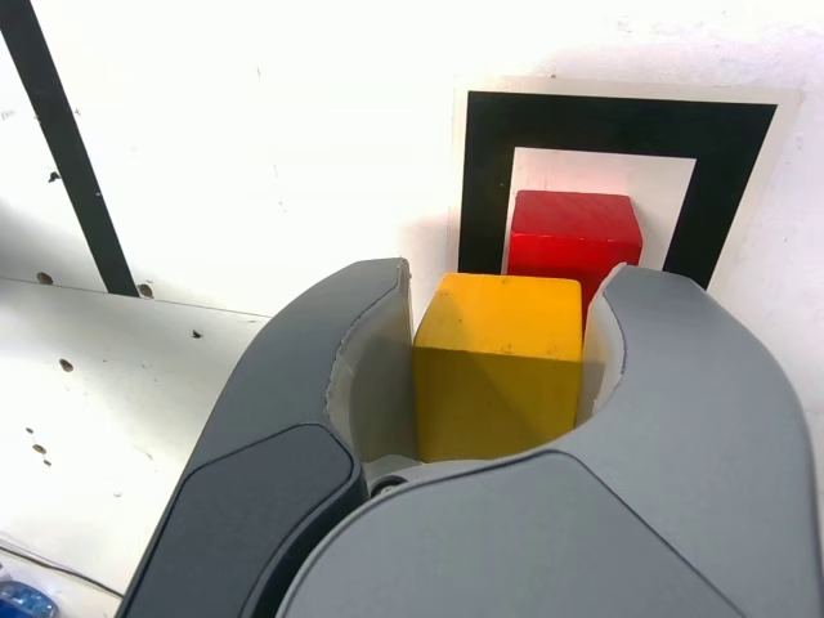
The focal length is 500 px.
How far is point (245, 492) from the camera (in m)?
0.066
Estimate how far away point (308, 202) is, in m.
0.211
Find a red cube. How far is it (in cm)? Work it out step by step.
Position in the image: (576, 237)
Edges: (508, 246), (639, 260)
Span in the image = √((639 - 508)² + (260 - 246)²) = 132 px
Real span ≈ 3.9 cm
Depth = focal length × real span / span in the image = 500 × 3.9 / 132 = 14.8 cm
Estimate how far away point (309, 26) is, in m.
0.174
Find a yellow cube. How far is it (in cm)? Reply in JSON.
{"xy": [496, 353], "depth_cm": 11.5}
